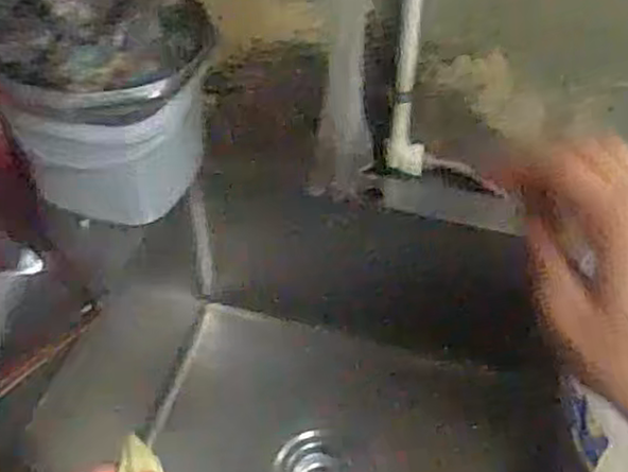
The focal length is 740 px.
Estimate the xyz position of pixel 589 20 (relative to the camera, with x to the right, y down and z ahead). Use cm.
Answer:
(31.3, -24.5, 83.6)

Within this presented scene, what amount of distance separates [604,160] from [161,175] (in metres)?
0.640

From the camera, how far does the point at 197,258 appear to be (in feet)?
3.518

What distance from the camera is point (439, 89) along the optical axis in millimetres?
884

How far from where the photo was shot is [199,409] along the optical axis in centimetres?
108.4

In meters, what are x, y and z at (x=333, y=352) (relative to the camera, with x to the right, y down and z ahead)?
(0.027, 0.162, 1.058)

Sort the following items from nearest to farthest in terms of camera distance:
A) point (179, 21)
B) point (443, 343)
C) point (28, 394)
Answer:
1. point (28, 394)
2. point (179, 21)
3. point (443, 343)

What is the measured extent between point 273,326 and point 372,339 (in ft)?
0.476

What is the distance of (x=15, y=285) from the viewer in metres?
0.816

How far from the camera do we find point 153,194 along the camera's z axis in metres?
0.883

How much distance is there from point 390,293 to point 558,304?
69.9cm

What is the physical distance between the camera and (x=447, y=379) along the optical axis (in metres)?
0.993

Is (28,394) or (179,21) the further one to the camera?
(179,21)

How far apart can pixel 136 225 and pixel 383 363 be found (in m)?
0.386

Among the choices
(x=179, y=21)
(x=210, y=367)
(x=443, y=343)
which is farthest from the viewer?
(x=210, y=367)

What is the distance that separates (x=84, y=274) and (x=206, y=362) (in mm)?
283

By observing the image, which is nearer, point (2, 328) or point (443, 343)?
point (2, 328)

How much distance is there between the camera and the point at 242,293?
3.508 ft

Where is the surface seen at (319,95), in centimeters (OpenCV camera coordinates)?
(0.7, -17.8, 93.0)

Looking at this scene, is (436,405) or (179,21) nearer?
(179,21)

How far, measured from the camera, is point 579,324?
30.2 cm

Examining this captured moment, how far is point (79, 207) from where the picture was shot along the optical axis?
855 millimetres

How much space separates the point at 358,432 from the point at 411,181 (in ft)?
1.169
